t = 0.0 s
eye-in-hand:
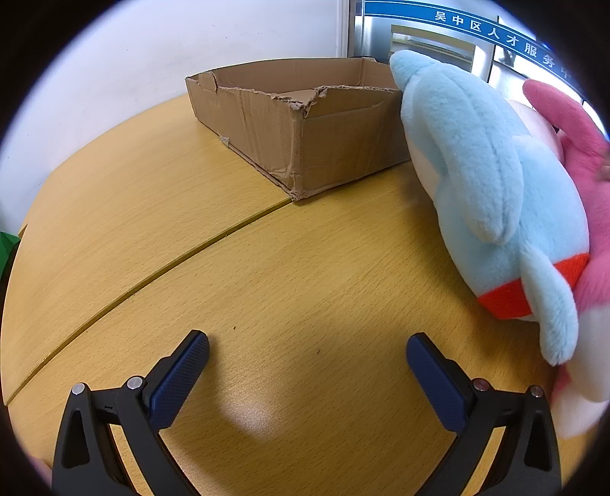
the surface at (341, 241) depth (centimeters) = 17.3
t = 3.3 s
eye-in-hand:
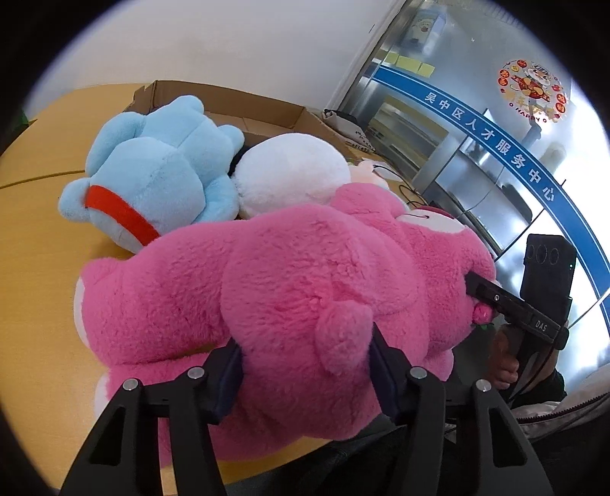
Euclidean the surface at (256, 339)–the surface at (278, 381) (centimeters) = 2.5
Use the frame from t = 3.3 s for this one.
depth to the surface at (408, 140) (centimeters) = 90.1
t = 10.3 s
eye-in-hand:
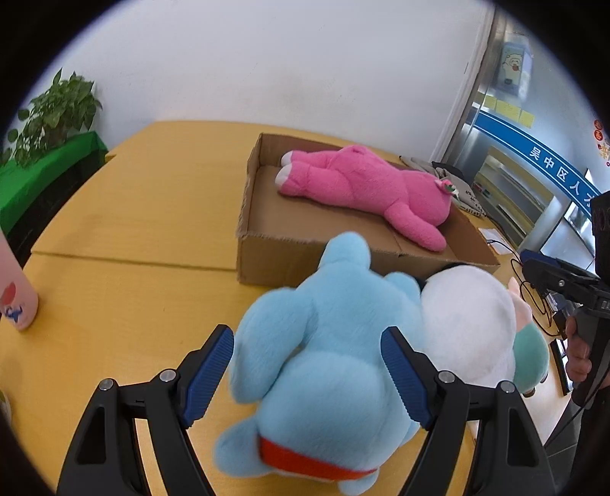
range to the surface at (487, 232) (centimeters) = 61.3
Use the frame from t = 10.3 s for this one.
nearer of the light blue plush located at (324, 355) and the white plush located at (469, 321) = light blue plush
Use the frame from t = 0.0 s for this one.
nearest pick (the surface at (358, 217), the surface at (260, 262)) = surface at (260, 262)
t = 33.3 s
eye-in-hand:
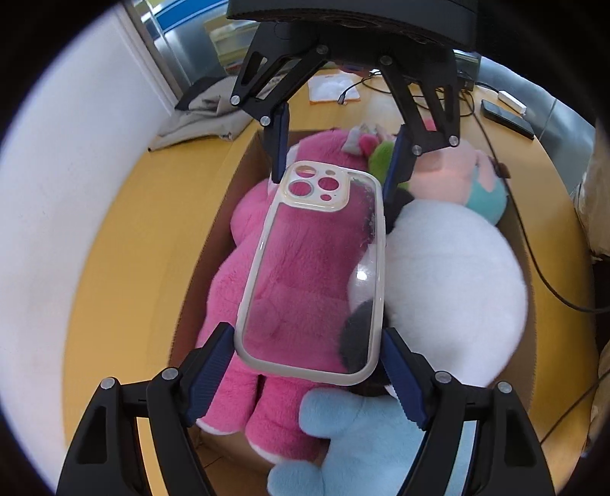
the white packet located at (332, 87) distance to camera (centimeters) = 48.8
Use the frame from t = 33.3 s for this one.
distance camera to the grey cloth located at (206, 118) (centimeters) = 47.6
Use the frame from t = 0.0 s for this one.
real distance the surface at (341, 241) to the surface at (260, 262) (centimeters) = 6.1
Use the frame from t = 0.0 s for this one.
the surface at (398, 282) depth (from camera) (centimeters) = 15.2
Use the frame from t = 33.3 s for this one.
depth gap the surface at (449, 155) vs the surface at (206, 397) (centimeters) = 9.6
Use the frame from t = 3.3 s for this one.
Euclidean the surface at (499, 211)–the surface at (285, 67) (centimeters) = 103.2
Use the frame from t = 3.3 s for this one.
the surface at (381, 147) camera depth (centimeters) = 102.6
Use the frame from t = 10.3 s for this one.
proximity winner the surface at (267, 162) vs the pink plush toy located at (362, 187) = pink plush toy located at (362, 187)
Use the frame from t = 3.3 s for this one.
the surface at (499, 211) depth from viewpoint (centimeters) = 62.5
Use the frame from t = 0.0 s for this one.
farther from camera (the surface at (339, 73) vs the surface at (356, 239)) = surface at (339, 73)
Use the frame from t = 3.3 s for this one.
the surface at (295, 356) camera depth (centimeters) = 10.5
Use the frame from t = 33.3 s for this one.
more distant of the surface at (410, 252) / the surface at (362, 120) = surface at (362, 120)
